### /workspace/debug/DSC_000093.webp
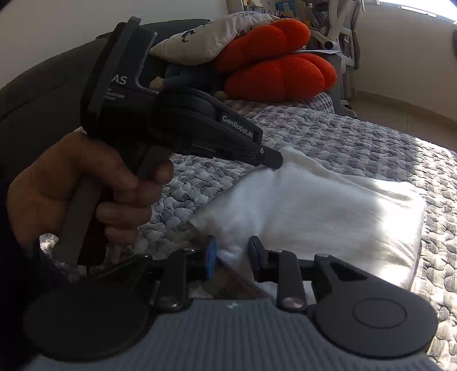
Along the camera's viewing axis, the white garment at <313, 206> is 17.9cm out.
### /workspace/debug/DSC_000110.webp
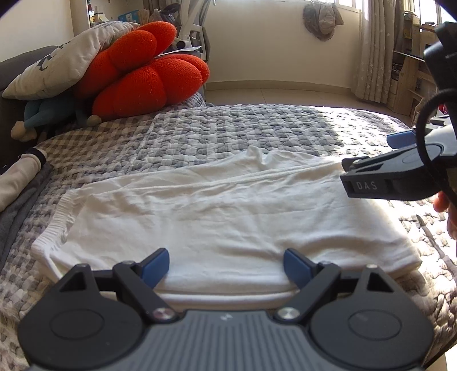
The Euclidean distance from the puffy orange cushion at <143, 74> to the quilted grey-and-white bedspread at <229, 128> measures 27.8cm.
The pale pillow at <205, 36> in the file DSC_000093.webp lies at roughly 52.8cm from the camera.
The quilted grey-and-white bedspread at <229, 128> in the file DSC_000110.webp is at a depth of 35.3cm.
